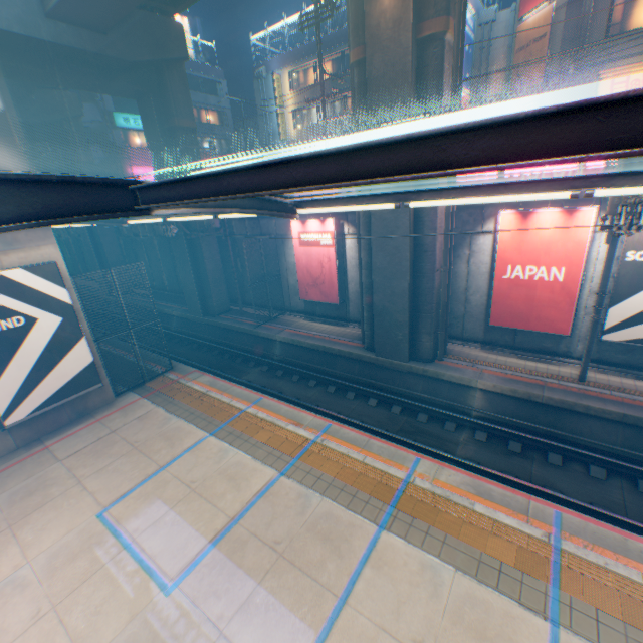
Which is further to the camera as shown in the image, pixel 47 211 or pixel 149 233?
pixel 149 233

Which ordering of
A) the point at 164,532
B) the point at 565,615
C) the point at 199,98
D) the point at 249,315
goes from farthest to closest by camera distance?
the point at 199,98 → the point at 249,315 → the point at 164,532 → the point at 565,615

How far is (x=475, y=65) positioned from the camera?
952 inches

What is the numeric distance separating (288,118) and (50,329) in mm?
29022

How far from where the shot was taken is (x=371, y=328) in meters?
14.2

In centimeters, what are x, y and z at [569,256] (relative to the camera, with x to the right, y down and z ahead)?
(824, -216, 1070)

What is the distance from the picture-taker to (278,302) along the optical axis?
20.5 meters

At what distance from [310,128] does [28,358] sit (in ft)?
94.2

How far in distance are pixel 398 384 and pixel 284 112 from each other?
2912 centimetres

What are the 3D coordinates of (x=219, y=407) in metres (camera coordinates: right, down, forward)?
(-3.66, 3.08, 11.52)

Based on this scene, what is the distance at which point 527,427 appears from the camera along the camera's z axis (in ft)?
36.0

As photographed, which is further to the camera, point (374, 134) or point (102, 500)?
point (374, 134)

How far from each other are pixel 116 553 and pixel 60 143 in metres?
30.0

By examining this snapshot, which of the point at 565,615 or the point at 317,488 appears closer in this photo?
the point at 565,615

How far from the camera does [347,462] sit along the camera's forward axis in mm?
8641

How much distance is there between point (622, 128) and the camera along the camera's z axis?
1502 millimetres

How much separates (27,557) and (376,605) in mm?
7423

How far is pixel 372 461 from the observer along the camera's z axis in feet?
28.2

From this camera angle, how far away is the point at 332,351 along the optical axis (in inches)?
609

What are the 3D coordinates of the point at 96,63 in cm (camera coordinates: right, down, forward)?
(-999, -1146, 1430)

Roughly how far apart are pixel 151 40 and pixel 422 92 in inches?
534

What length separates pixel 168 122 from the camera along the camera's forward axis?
17.1 meters

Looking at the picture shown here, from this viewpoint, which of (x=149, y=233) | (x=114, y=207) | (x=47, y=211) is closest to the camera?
(x=47, y=211)
